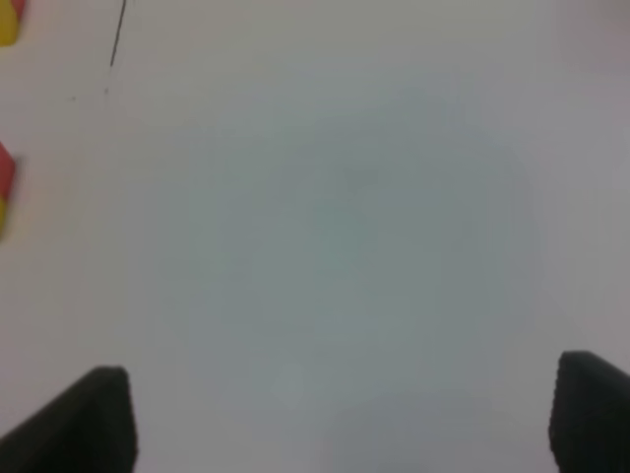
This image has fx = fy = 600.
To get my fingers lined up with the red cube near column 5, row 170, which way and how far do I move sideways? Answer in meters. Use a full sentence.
The arm's lateral step to align the jaws with the red cube near column 5, row 170 is 0.230 m to the left.
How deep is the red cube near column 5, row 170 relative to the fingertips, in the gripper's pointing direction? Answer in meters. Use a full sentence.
The remaining forward travel before the fingers are even with the red cube near column 5, row 170 is 0.354 m.
